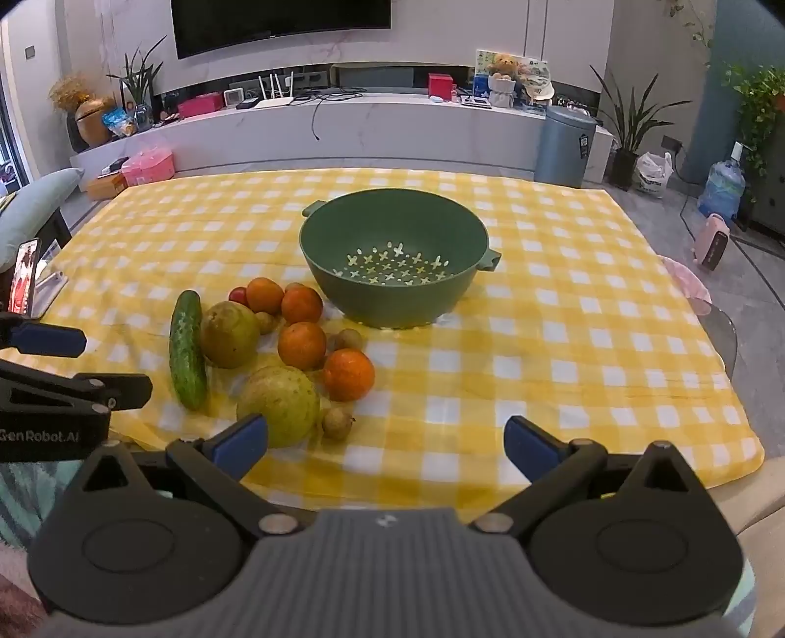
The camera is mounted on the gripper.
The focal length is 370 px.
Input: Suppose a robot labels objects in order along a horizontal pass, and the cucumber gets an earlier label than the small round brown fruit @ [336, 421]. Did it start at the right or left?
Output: left
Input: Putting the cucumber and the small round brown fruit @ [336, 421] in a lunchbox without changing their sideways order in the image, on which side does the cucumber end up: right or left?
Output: left
